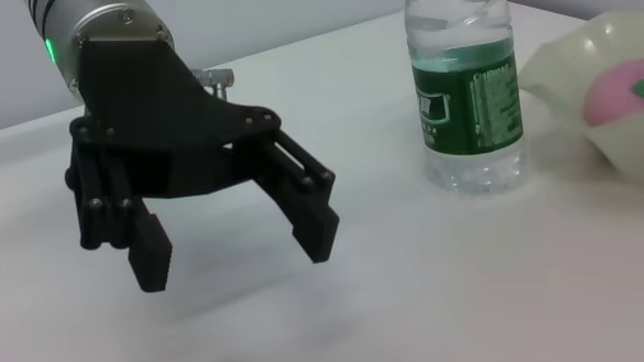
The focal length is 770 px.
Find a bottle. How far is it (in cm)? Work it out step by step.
Position in the image: (457, 8)
Edge pixels: (410, 49), (511, 36)
Span in the image = sqrt((511 - 410)^2 + (49 - 36)^2) = 102 px
Real span: about 5.6 cm
Distance from the camera = focal length * real span / span in the image = 770 * 5.6 / 102 = 42.3 cm
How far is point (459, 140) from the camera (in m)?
0.45
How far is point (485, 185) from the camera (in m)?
0.46
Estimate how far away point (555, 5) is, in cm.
78.4
